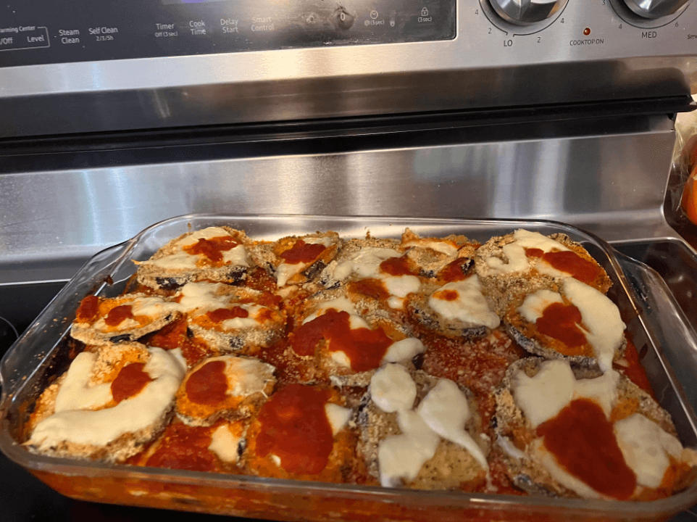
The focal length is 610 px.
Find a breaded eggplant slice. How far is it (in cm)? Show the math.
Position in the image: (109, 409)
Edge pixels: (27, 446), (184, 373)
Size in the image = √((184 - 27)² + (446 - 373)²) = 173 px
Physical size ≈ 8.3 cm
Distance from the camera = focal length × physical size / size in the image = 610 × 8.3 / 173 = 29.3 cm
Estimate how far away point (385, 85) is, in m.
0.371
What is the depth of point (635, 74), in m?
0.370
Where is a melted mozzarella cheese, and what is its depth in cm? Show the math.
Position in the image: (116, 415)
Edge pixels: (40, 448), (185, 370)
Size in the image = √((185 - 40)² + (448 - 370)²) = 165 px
Physical size ≈ 7.8 cm
Distance from the camera = focal length × physical size / size in the image = 610 × 7.8 / 165 = 28.8 cm
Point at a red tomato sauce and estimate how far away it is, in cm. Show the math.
Position in the image: (342, 340)
Edge pixels: (295, 329), (386, 350)
Size in the image = √((386 - 295)² + (350 - 329)²) = 93 px
Physical size ≈ 4.9 cm
Distance from the camera = focal length × physical size / size in the image = 610 × 4.9 / 93 = 32.1 cm
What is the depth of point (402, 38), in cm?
35.0
